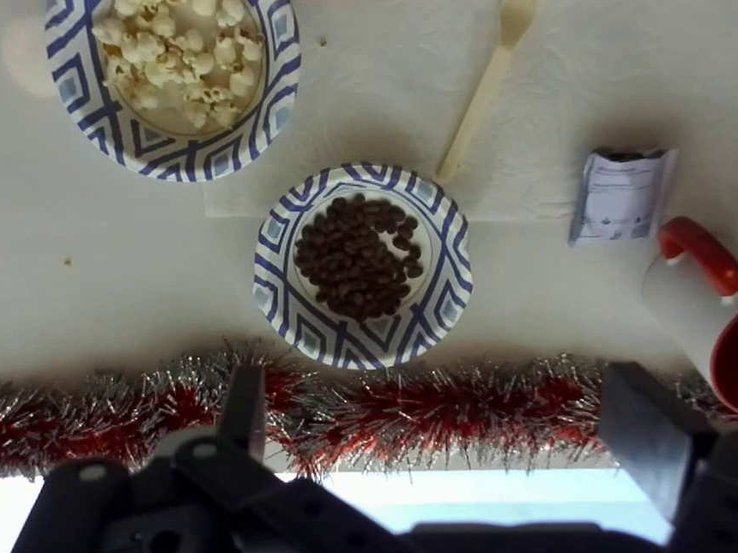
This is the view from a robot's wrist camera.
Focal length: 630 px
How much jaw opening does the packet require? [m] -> 0.061
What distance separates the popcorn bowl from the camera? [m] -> 0.402
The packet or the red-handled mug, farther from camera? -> packet
